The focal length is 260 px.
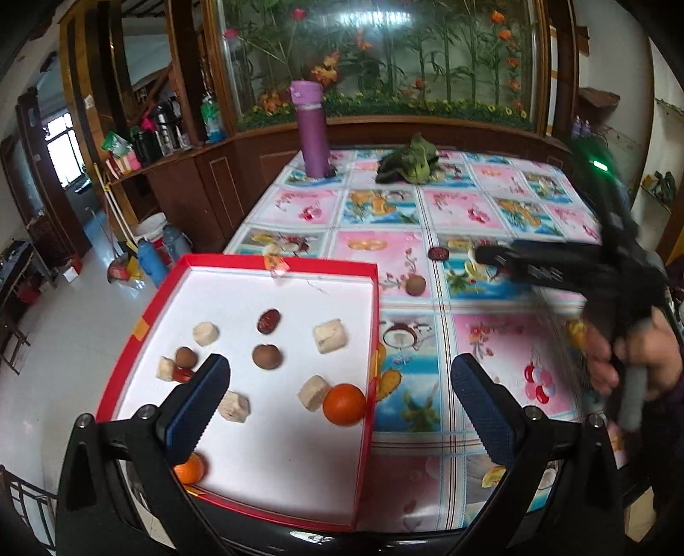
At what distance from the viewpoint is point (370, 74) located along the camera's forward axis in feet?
3.375

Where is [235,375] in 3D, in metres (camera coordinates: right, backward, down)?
(-0.098, -0.224, 0.089)

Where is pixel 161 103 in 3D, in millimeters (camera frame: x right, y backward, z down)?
(-1161, -1116, -1167)

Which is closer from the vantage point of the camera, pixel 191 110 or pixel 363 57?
pixel 363 57

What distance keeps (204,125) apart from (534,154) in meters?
1.937

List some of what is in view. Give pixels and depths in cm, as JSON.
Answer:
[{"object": "tabletop", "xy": [479, 342], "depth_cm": 23.6}, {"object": "purple bottle", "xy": [313, 130], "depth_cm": 47.9}, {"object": "brown longan", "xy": [416, 284], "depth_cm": 28.3}, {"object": "red tray", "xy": [372, 342], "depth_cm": 23.6}, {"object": "leafy green vegetable", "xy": [411, 164], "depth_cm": 45.7}, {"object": "orange", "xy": [344, 404], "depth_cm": 17.8}]

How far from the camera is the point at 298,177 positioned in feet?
1.833

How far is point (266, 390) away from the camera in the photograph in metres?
0.213

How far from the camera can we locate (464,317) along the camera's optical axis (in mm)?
261

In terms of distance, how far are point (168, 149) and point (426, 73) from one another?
160.9cm

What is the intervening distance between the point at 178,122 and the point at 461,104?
67.83 inches

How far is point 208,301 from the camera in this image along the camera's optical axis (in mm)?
294

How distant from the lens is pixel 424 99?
108.4cm

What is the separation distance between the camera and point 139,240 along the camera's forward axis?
1.304m

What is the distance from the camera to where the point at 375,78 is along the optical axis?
1.046 meters

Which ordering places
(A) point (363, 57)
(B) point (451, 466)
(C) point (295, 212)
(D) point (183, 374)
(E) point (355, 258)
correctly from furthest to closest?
(A) point (363, 57) > (C) point (295, 212) > (E) point (355, 258) > (D) point (183, 374) > (B) point (451, 466)

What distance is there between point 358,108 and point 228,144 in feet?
2.439

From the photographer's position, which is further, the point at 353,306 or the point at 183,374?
the point at 353,306
